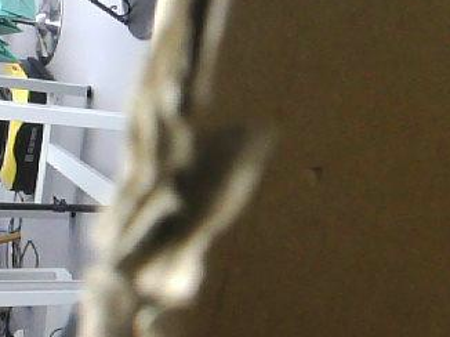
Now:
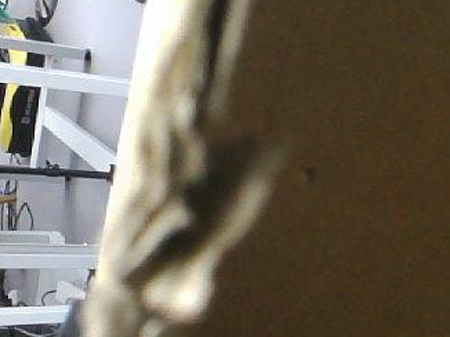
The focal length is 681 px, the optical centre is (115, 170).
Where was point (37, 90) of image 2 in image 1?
[40, 127]
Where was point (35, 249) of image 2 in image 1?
[41, 286]
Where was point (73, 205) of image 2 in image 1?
[79, 240]
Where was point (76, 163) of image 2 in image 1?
[81, 198]
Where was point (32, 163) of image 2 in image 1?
[37, 199]
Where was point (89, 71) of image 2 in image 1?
[90, 106]
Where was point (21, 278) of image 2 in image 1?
[27, 316]
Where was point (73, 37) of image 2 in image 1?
[75, 75]
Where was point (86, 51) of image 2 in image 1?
[87, 88]
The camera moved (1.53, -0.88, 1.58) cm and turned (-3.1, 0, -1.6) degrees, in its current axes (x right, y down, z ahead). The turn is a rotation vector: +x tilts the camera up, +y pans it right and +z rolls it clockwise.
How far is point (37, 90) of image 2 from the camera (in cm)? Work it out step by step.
In image 1: (40, 127)
Lens distortion: small
Corrected for the turn = (40, 127) rotated by (3.1, 0, 1.6) degrees = (41, 88)
Disparity in x = 41 - 37 = 4 px, too small to triangulate
Depth ≈ 330.8 cm
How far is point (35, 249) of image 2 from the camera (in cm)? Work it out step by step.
In image 1: (41, 286)
Lens distortion: small
Corrected for the turn = (41, 286) rotated by (3.1, 0, 1.6) degrees = (39, 246)
Disparity in x = 39 - 35 = 4 px, too small to triangulate
Depth ≈ 229.4 cm
